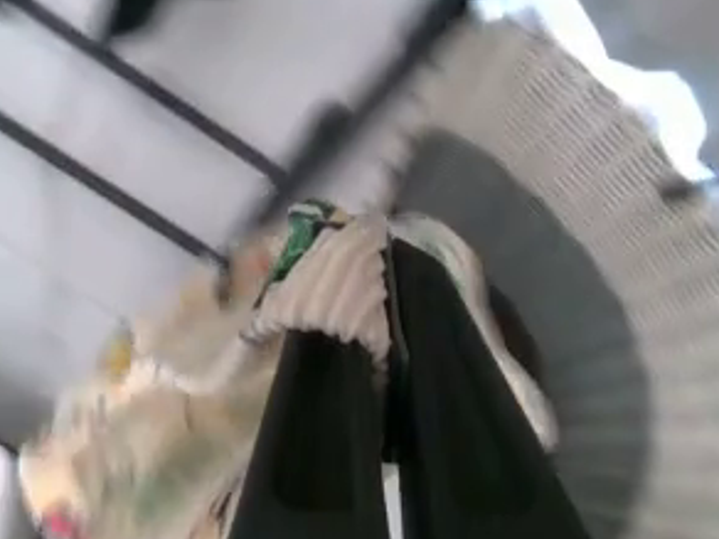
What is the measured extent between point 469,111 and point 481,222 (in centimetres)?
14.0

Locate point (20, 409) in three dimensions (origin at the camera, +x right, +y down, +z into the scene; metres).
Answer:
(-0.371, 0.153, 0.842)

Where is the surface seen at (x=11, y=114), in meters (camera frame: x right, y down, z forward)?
(-0.405, -0.181, 0.898)

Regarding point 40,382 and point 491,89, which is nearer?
point 491,89

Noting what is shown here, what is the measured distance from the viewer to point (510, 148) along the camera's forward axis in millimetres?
752

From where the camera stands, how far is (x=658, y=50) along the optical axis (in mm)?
1169

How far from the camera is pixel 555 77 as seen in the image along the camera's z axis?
0.678m

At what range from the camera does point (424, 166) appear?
32.38 inches

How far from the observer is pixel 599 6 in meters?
1.147

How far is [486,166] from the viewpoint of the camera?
2.568 feet

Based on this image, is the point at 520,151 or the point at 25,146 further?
the point at 25,146

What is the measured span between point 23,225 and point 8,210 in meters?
0.023

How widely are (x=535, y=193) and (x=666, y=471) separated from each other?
0.275 metres

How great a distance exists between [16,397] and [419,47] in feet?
1.899

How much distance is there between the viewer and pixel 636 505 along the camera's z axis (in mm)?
722

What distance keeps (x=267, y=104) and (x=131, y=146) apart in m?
0.188

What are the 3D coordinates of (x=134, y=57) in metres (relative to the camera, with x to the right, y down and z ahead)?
(-0.280, -0.263, 0.974)

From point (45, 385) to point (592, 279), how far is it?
58.7 centimetres

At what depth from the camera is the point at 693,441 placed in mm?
693

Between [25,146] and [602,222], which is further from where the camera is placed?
[25,146]

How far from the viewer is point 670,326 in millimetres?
722
